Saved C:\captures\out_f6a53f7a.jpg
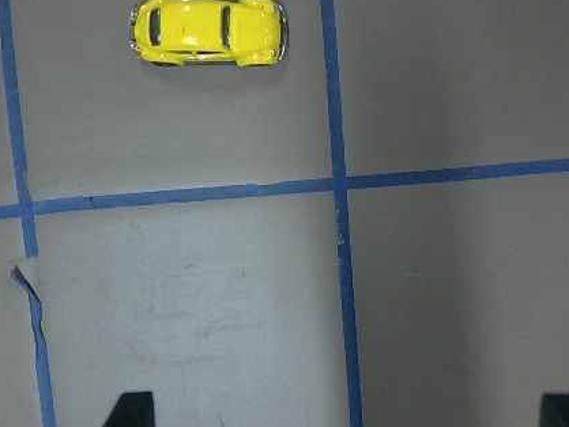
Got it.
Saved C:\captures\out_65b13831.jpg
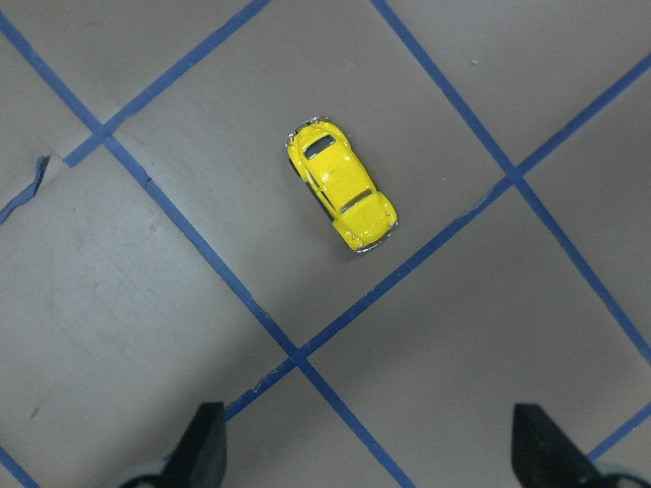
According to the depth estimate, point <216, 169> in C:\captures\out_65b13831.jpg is 14.6 in from the camera.
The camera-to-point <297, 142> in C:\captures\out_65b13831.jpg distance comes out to 14.2 in.
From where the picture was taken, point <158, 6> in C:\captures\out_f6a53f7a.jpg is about 17.5 in away.
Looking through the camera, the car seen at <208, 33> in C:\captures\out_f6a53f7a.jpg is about 17.3 in away.
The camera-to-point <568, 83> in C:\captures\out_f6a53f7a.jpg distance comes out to 18.2 in.
